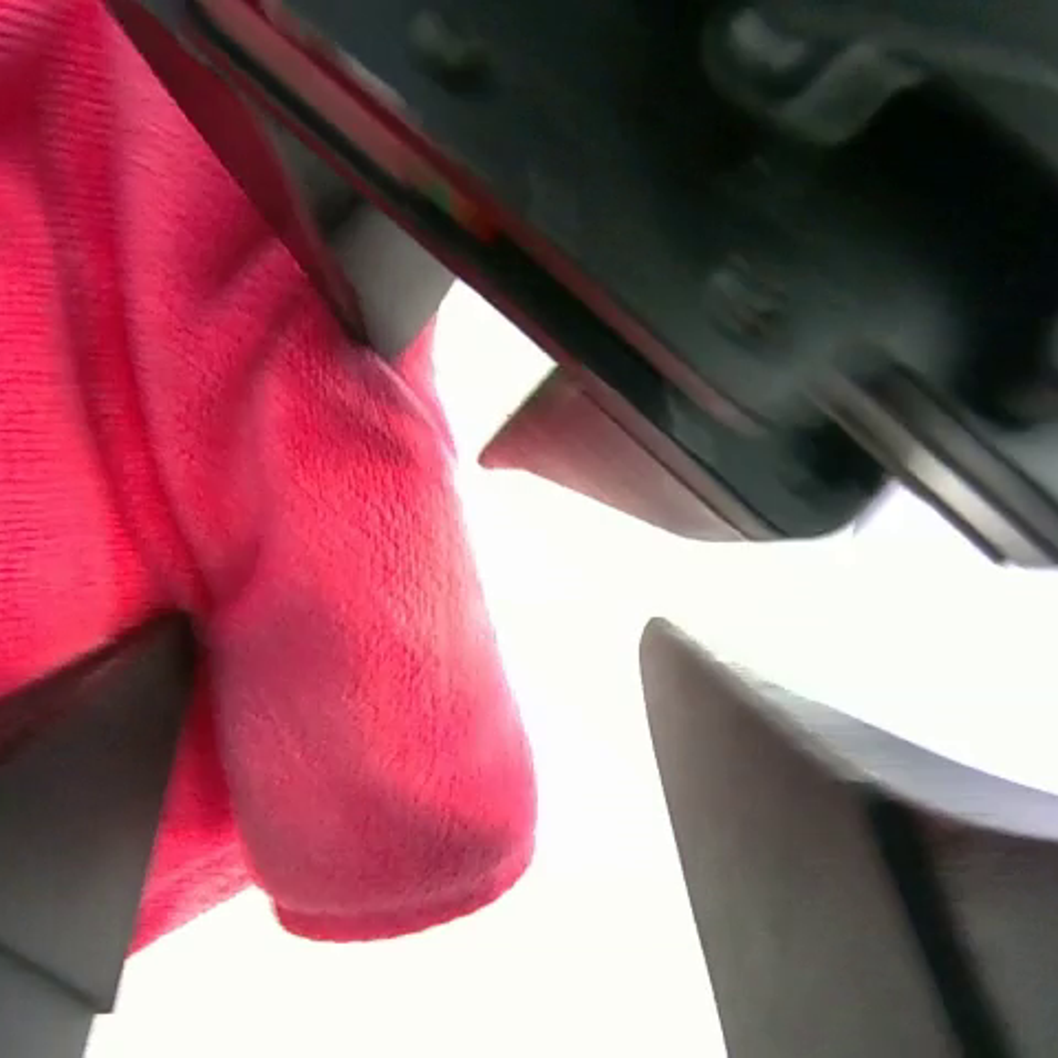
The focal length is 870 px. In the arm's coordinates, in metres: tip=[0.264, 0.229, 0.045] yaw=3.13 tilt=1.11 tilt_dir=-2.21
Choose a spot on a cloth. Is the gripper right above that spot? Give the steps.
Cloth: at (31, 402)
Going straight down, the gripper lands at: (415, 647)
Offset right in the image ≈ -0.053 m
Offset up in the image ≈ 0.039 m
Image right, in the arm's axes = (cos(yaw), sin(yaw)) = (cos(3.13), sin(3.13)) = (-1.000, 0.012)
Image up, in the arm's axes = (-sin(yaw), cos(yaw)) = (-0.012, -1.000)
Move = offset right × image right + offset up × image up = -0.053 × (-1.000, 0.012) + 0.039 × (-0.012, -1.000) = (0.053, -0.040) m
Target = tip + move = (0.264, 0.229) + (0.053, -0.040) = (0.317, 0.189) m
Distance to move = √(0.053² + (-0.040)²) = 0.066 m
Lined up (within 0.02 m)? 0.066 ≥ 0.02, so no
